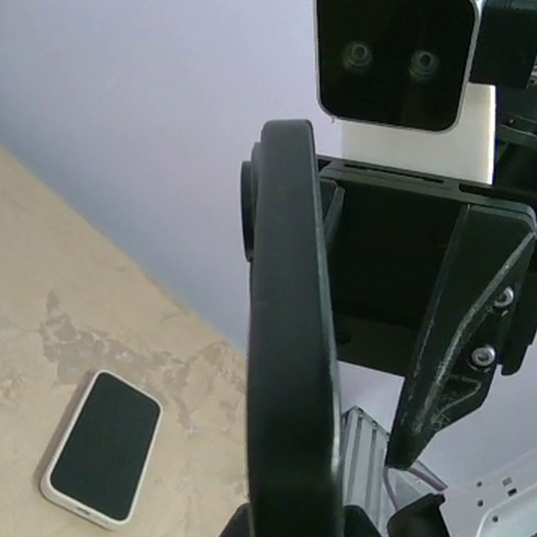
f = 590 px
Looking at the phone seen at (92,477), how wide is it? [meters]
0.074 m
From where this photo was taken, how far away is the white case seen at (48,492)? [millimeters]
437 mm
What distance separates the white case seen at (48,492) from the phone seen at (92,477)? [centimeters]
3.9 cm
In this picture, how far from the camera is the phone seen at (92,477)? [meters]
0.468 m
